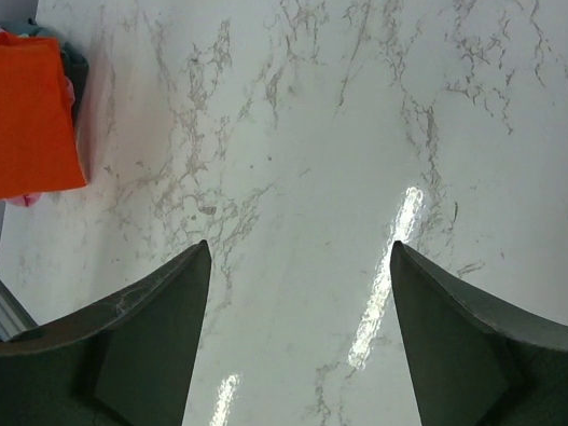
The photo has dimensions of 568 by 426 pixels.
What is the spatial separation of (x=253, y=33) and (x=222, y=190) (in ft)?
0.49

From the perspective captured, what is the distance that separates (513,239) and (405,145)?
96 millimetres

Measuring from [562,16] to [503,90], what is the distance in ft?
0.17

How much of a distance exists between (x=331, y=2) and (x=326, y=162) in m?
0.13

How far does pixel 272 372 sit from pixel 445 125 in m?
0.25

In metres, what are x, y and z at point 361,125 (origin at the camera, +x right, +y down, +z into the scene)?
(0.060, -0.067, 0.319)

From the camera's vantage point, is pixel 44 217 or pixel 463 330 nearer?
pixel 463 330

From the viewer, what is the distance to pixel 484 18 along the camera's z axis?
26.2cm

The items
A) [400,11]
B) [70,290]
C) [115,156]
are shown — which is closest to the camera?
[400,11]

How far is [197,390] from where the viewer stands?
1.443 ft

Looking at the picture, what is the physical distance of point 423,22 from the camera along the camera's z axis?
28.8 centimetres

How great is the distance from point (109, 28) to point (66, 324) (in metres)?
0.55

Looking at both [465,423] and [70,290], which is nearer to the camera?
[465,423]

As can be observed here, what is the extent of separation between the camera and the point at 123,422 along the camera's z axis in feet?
0.27

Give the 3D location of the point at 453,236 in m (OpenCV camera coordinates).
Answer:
(0.114, 0.016, 0.279)

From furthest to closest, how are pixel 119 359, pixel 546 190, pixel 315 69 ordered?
pixel 315 69, pixel 546 190, pixel 119 359

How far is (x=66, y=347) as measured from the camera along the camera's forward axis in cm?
6.7

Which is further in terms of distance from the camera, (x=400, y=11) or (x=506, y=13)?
(x=400, y=11)

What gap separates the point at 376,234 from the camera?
12.35 inches

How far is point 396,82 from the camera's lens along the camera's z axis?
30.1 centimetres

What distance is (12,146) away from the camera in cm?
49.8

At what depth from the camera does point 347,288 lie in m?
0.33

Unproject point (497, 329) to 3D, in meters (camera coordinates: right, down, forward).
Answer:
(0.039, 0.021, 0.075)
